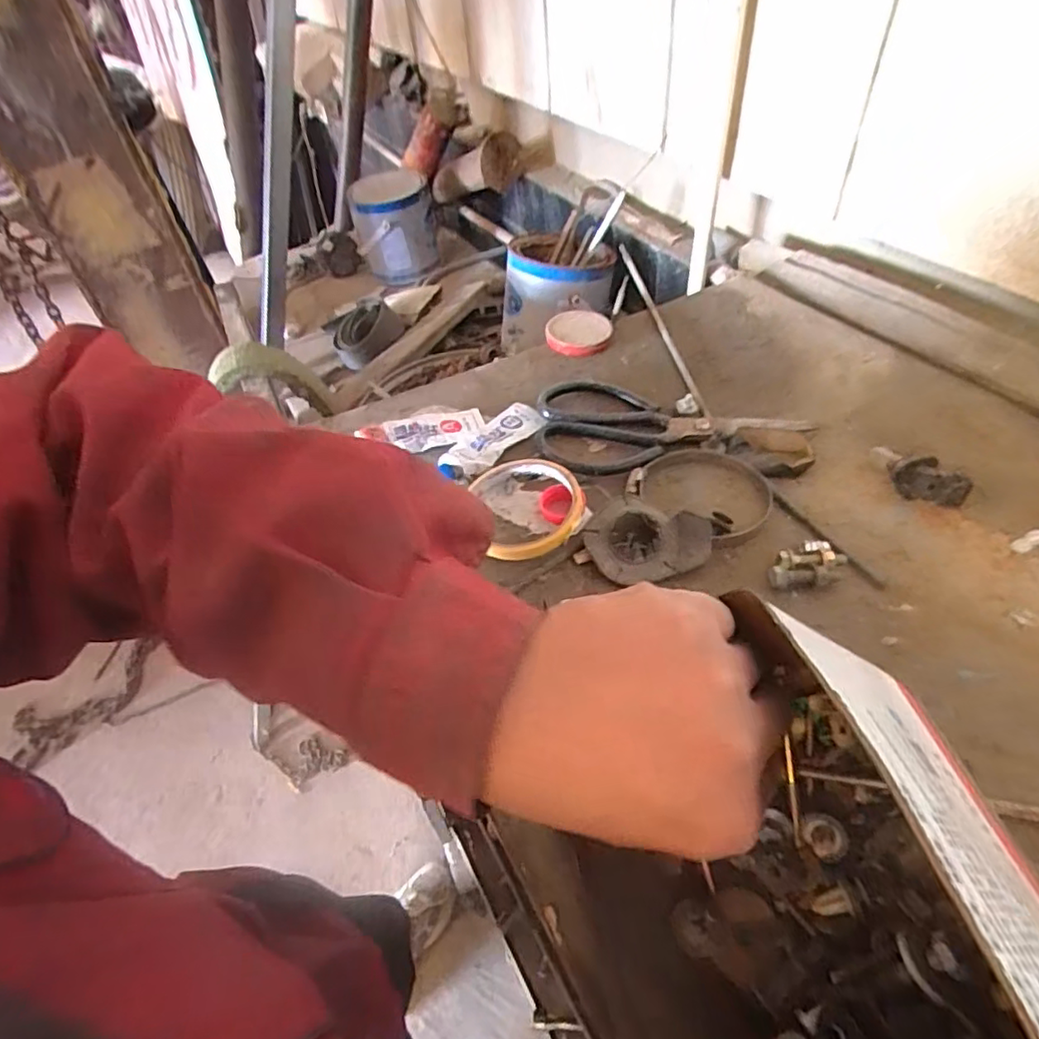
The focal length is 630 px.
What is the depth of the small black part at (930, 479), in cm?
43.0
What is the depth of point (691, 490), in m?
0.442
